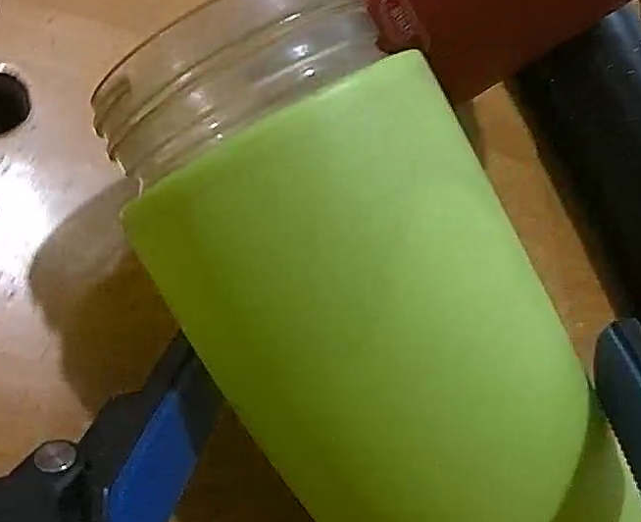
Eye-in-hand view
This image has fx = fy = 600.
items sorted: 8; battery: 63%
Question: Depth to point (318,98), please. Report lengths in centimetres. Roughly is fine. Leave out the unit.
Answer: 8

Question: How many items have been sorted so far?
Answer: So far, 8 items have been sorted.

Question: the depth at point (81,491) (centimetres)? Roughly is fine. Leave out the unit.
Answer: 8

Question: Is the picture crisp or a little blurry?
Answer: A little soft and grainy

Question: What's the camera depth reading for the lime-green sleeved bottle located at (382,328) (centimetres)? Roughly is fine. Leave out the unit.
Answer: 9

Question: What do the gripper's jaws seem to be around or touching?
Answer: The jaws are on either side of the green-covered container, though it's hard to tell whether they are gripping it firmly.

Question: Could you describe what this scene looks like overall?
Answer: A clear container with a threaded neck and a bright green covering lies tilted across a light brown, wood-like surface. Dark gripper parts, one with a blue section, show at the lower edges. A reddish-brown object and a black object sit toward the upper right.

